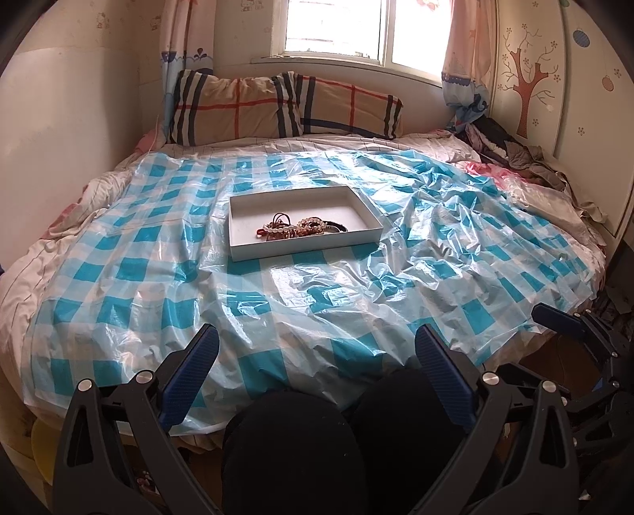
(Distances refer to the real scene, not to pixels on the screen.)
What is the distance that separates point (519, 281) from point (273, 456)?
0.491m

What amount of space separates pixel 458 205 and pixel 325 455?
0.652 m

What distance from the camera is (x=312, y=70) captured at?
3.319 feet

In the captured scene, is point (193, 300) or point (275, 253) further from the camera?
point (275, 253)

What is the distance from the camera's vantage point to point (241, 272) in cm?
39.1

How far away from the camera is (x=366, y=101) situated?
1062 millimetres

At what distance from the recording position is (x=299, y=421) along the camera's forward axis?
18.8 cm

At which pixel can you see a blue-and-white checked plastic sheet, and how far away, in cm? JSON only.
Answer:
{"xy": [277, 302], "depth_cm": 33.5}

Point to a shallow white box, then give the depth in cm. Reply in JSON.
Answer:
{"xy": [304, 222], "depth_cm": 49.9}

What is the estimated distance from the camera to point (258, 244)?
15.91 inches

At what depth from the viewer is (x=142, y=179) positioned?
0.664 m

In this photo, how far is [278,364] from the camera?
245 mm

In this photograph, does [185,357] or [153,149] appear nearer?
[185,357]

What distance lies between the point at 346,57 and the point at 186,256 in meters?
1.443

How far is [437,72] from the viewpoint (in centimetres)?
114.3

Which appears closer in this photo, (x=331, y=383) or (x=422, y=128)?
(x=331, y=383)

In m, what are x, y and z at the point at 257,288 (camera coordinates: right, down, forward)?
(-0.087, 0.046, 0.360)

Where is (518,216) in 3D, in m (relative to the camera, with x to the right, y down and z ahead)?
(0.624, -0.129, 0.550)

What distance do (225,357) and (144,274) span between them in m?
0.234
